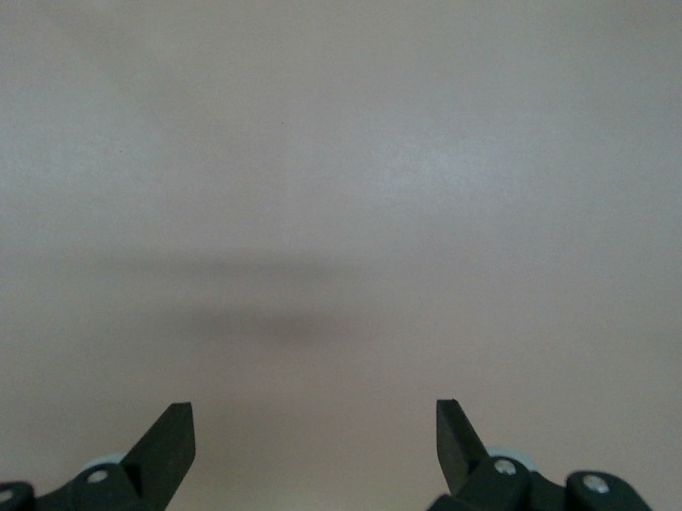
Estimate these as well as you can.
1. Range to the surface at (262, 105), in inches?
23.0in.
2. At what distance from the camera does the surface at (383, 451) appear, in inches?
25.1in.
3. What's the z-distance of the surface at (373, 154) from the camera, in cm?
58.4cm.
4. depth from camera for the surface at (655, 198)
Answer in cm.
57.0cm.
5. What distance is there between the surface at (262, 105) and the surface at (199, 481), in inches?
23.5in.
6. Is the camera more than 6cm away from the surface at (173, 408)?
Yes.
